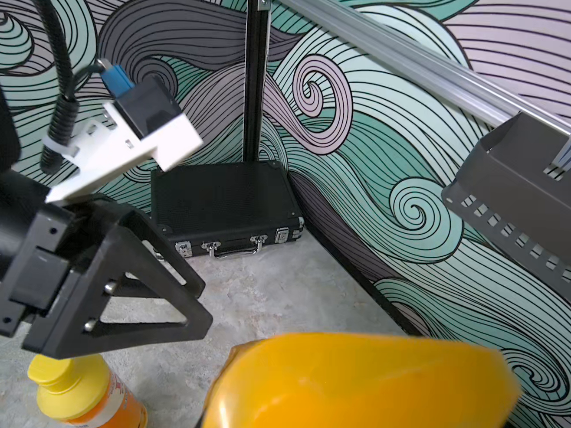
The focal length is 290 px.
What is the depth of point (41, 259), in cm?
13.7
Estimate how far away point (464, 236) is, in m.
0.457
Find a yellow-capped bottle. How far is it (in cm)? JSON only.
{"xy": [83, 396], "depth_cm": 25.2}
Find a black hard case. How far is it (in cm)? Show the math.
Position in the image: (228, 204)
Endpoints: (224, 163), (229, 252)
Span in the image = sqrt((229 - 224)^2 + (252 - 163)^2) = 89 px
Actual span: about 20.5 cm
Depth = focal length * actual span / span in the image = 290 * 20.5 / 89 = 66.8 cm
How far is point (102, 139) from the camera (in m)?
0.166
